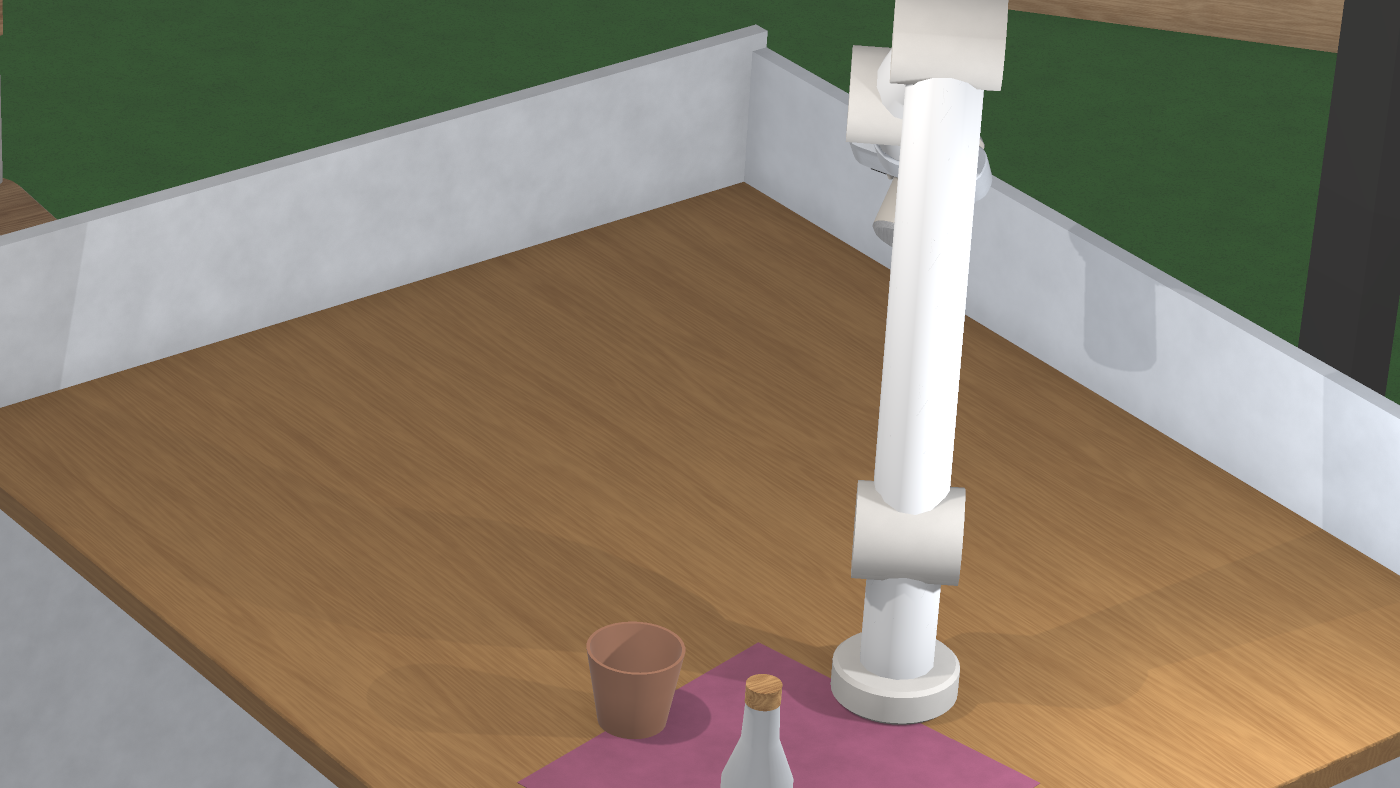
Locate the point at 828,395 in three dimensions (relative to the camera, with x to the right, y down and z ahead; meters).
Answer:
(0.131, 0.002, 4.597)

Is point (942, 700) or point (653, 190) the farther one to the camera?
point (653, 190)

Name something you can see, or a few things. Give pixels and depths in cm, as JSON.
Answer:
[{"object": "cup", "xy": [634, 677], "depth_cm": 397.3}]

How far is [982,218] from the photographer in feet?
15.432

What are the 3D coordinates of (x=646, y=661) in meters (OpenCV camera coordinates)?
(-0.048, 0.241, 4.055)

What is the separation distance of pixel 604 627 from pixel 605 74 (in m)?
0.961

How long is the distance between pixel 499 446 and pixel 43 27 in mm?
2733

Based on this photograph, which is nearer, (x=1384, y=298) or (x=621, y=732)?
(x=621, y=732)

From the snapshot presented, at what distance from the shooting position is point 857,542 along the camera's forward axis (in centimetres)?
398.8

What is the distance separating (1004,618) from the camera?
4235 mm

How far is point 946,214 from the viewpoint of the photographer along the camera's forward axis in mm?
3909

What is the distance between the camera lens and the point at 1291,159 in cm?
682.5

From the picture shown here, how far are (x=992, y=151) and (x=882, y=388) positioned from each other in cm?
284.4

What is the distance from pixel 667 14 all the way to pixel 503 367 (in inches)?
103.43

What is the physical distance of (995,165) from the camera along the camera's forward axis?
6.752 m

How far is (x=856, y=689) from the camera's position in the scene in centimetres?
405.7

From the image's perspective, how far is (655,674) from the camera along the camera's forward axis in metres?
3.975

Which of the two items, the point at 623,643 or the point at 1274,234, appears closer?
the point at 623,643
